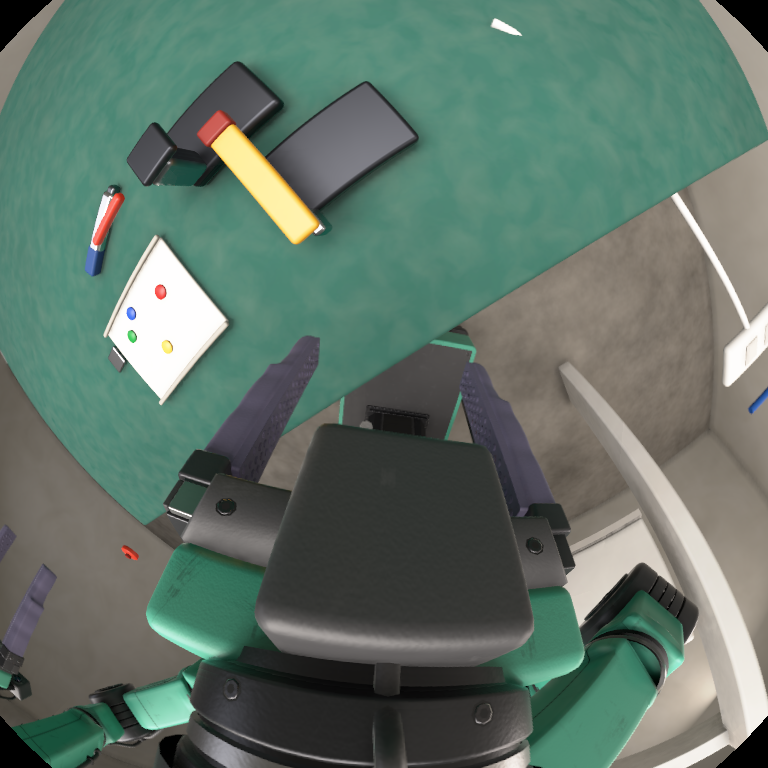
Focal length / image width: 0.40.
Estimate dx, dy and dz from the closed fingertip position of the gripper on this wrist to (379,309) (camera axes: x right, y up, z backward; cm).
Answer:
(-0.9, 7.4, -17.7)

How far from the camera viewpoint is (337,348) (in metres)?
0.373

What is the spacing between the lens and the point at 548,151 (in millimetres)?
235

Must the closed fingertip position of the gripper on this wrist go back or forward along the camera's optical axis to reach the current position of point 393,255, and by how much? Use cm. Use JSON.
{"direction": "forward", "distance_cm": 14.5}

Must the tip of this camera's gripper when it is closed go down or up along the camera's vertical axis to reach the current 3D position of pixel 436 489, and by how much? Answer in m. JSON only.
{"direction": "down", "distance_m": 0.027}

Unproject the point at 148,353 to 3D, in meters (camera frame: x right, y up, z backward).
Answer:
(-0.370, 0.048, -0.380)

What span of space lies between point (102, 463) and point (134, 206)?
699 mm

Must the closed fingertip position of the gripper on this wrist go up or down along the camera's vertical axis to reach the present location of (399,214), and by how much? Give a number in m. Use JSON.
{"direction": "up", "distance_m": 0.168}

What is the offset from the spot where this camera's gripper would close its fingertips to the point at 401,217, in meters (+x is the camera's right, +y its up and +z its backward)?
(0.014, 0.165, -0.123)

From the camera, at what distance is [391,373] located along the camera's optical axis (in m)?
0.949

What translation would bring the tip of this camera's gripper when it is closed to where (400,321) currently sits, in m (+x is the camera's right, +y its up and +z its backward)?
(0.015, 0.061, -0.183)

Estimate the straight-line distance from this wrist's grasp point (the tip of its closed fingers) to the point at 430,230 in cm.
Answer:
20.5

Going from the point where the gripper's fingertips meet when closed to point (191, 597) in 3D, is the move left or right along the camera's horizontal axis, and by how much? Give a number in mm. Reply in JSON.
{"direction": "left", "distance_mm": 37}

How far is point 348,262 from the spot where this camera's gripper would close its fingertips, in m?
0.200

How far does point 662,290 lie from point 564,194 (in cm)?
126.4

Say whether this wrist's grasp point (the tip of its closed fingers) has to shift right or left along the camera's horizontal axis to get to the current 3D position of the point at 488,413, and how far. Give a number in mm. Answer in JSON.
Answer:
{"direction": "right", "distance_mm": 39}

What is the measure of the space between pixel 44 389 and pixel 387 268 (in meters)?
0.955

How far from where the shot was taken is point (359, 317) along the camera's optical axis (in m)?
0.352

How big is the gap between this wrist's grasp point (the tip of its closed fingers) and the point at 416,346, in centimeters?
20.5

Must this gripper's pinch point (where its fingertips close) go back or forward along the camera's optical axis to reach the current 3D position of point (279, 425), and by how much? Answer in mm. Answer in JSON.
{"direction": "back", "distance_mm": 59}
